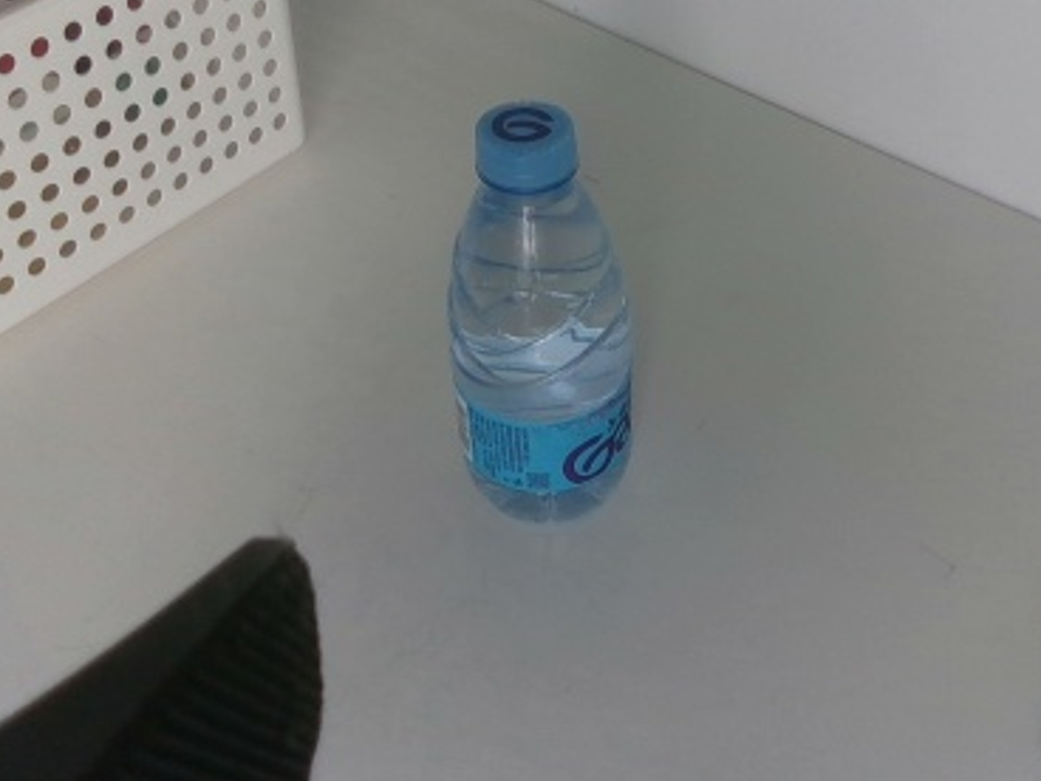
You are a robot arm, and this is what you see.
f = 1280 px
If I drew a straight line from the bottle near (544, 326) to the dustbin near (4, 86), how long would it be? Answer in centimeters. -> 24.9 cm
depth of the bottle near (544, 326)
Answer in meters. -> 0.427 m
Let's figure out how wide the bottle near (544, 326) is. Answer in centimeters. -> 6.5 cm
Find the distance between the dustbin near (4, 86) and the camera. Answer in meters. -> 0.507 m
